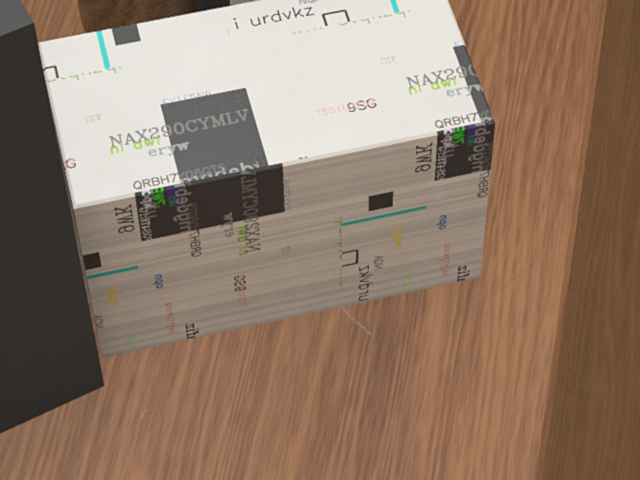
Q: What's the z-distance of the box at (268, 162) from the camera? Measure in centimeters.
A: About 56.2 centimeters.
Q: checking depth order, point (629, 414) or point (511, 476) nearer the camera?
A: It's point (511, 476).
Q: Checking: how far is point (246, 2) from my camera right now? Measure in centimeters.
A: Close to 62.1 centimeters.
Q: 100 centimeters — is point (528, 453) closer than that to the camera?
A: Yes.
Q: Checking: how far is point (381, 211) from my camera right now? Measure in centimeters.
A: 59.2 centimeters from the camera.
